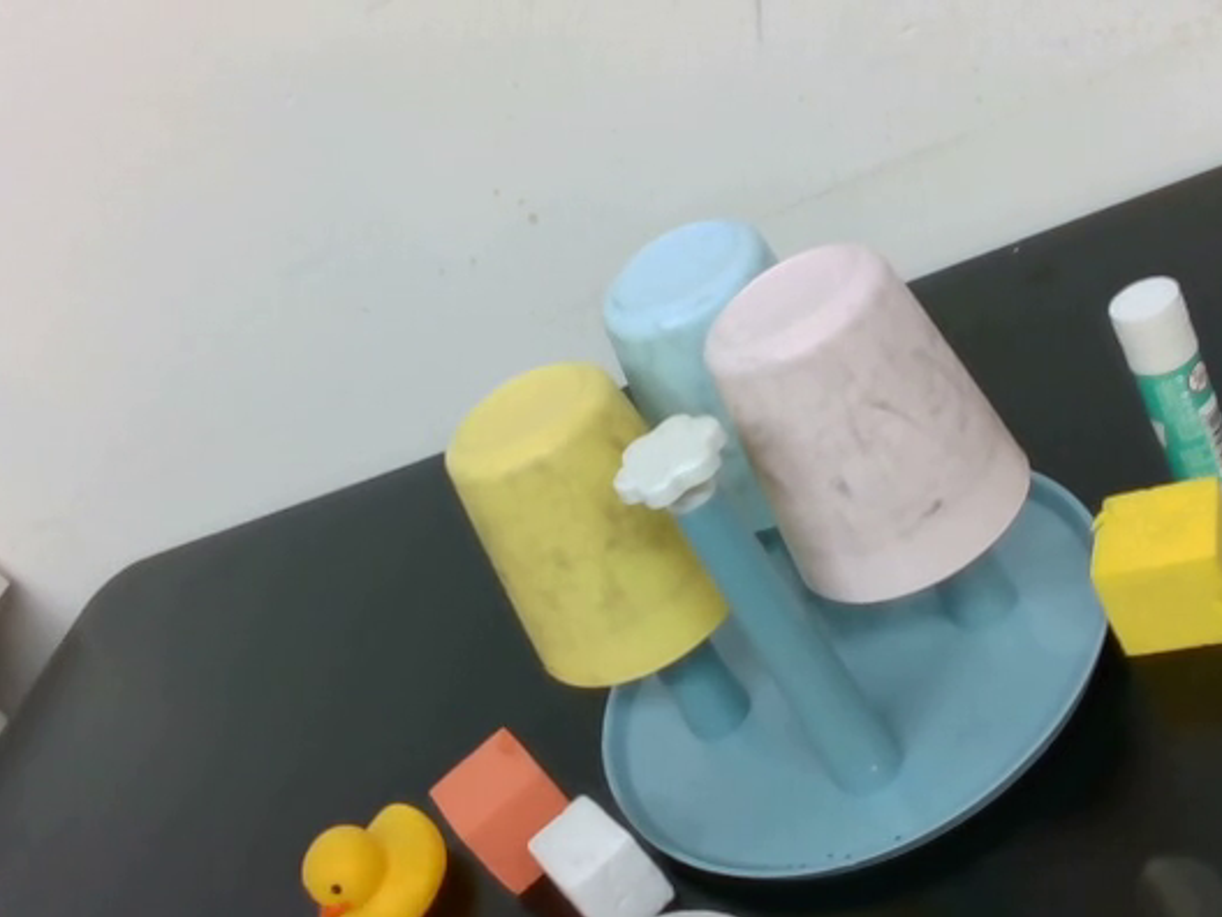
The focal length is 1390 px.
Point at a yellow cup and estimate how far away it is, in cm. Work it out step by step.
Position in the image: (614, 596)
Edges: (514, 381), (652, 671)
Span in pixels = √((652 − 514)² + (671 − 381)²) = 321 px
True span ≈ 9.2 cm
Depth = focal length × true span ÷ span in pixels = 1390 × 9.2 ÷ 321 = 39.8 cm
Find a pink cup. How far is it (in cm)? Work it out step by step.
Position in the image: (892, 468)
Edges: (755, 278), (952, 573)
Span in pixels = √((952 − 755)² + (573 − 278)²) = 355 px
True span ≈ 9.4 cm
Depth = focal length × true span ÷ span in pixels = 1390 × 9.4 ÷ 355 = 36.8 cm
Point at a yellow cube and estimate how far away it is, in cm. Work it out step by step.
Position in the image: (1169, 568)
Edges: (1157, 487), (1181, 647)
Span in pixels = √((1181 − 1157)² + (647 − 487)²) = 162 px
True span ≈ 4.5 cm
Depth = focal length × true span ÷ span in pixels = 1390 × 4.5 ÷ 162 = 38.6 cm
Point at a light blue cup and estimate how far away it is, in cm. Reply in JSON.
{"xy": [670, 290], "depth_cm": 40.0}
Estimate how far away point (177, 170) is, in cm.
60.1
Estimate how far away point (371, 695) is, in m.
0.57
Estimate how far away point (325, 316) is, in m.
0.64
